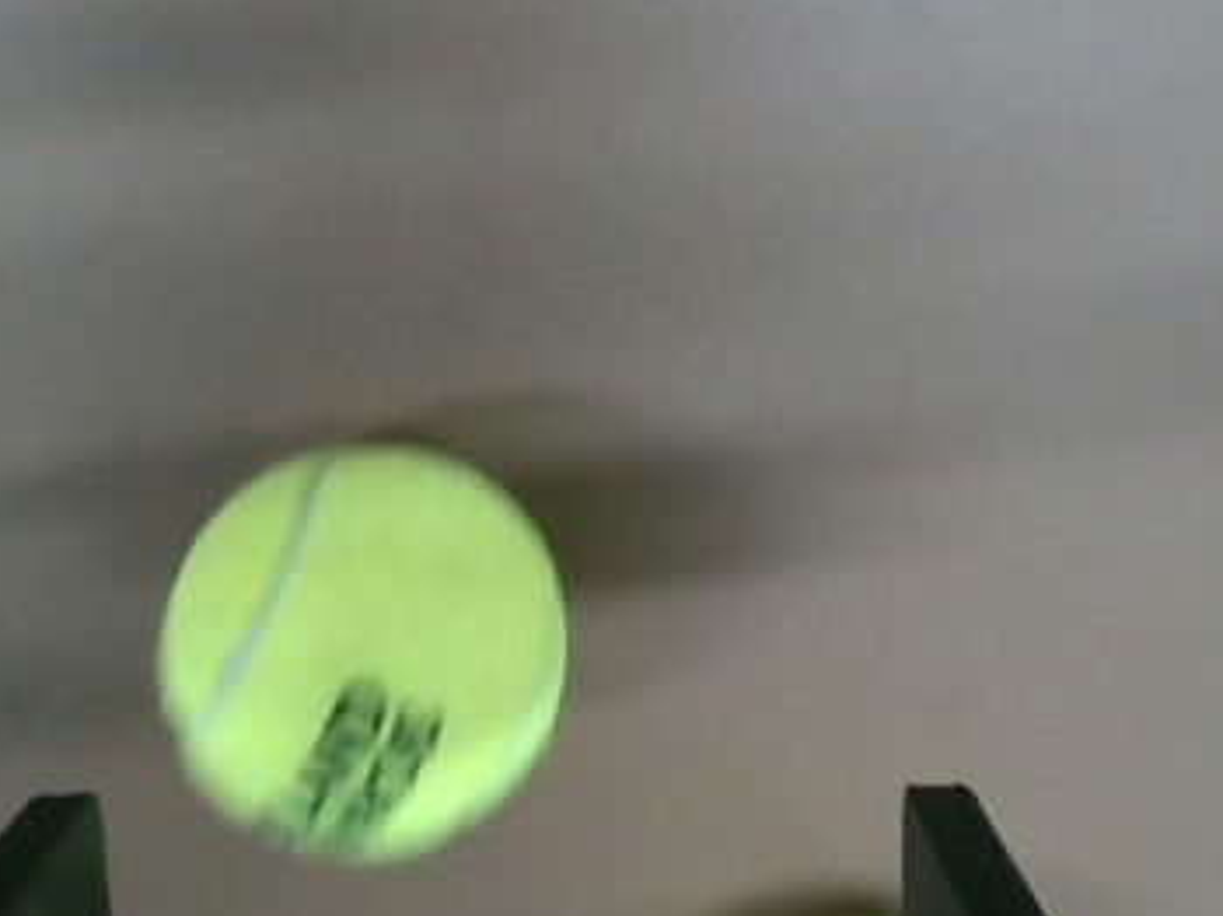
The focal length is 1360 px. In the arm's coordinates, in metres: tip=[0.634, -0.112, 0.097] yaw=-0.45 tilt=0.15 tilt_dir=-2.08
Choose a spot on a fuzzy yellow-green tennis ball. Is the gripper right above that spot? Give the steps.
Fuzzy yellow-green tennis ball: at (365, 610)
Spot straight below the gripper: (529, 581)
Offset right in the image ≈ -0.025 m
Offset up in the image ≈ 0.001 m
Image right, in the arm's axes = (cos(yaw), sin(yaw)) = (cos(-0.45), sin(-0.45)) = (0.900, -0.435)
Image up, in the arm's axes = (-sin(yaw), cos(yaw)) = (0.435, 0.900)
Move = offset right × image right + offset up × image up = -0.025 × (0.900, -0.435) + 0.001 × (0.435, 0.900) = (-0.022, 0.012) m
Goal = tip + move = (0.634, -0.112) + (-0.022, 0.012) = (0.612, -0.100) m
Distance to move = √((-0.022)² + 0.012²) = 0.025 m
Lined up (within 0.02 m)? 0.025 ≥ 0.02, so no
